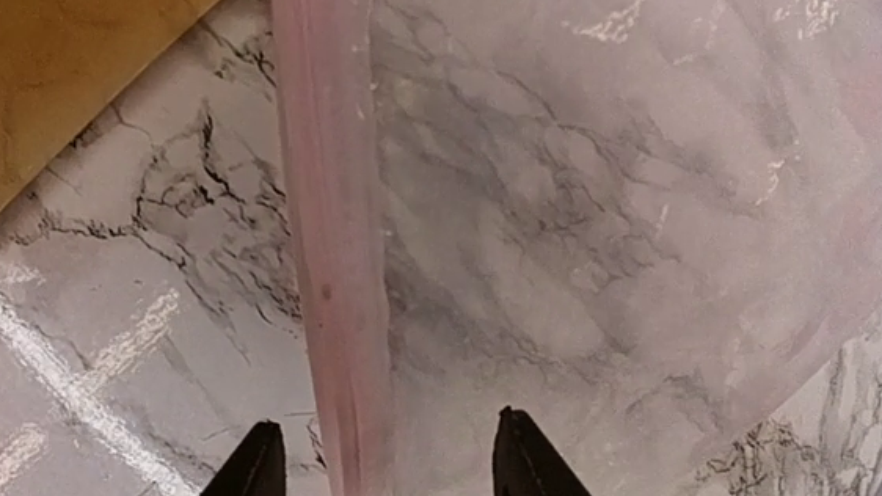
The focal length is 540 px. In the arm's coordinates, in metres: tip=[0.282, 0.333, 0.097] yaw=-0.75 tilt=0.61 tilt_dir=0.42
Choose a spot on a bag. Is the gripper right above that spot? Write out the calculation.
Bag: pixel (584, 35)
Going straight down, the gripper lands at: (315, 350)
Offset right in the picture ≈ 0.115 m
Offset up in the picture ≈ 0.120 m
Picture right, in the arm's axes = (cos(yaw), sin(yaw)) = (cos(-0.75), sin(-0.75)) = (0.732, -0.682)
Picture up, in the arm's axes = (-sin(yaw), cos(yaw)) = (0.682, 0.732)
Move = offset right × picture right + offset up × picture up = 0.115 × (0.732, -0.682) + 0.120 × (0.682, 0.732) = (0.166, 0.009) m
New position = tip + move = (0.282, 0.333) + (0.166, 0.009) = (0.448, 0.342) m
Distance to move = √(0.166² + 0.009²) = 0.166 m
Lined up (within 0.02 m)? 0.166 ≥ 0.02, so no
